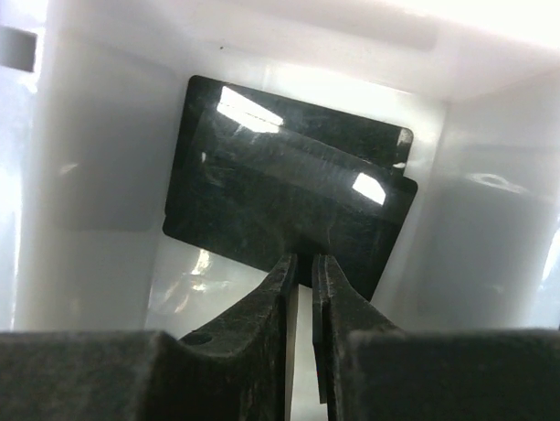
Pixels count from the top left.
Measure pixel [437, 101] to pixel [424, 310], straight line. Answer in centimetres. 7.6 centimetres.
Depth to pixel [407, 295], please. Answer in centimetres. 15.2 centimetres.
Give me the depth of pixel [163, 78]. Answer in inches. 4.8 inches.
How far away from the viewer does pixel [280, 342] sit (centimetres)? 9.0 centimetres.
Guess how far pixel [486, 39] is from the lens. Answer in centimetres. 8.0 centimetres.
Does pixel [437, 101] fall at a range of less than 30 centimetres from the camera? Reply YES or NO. YES.
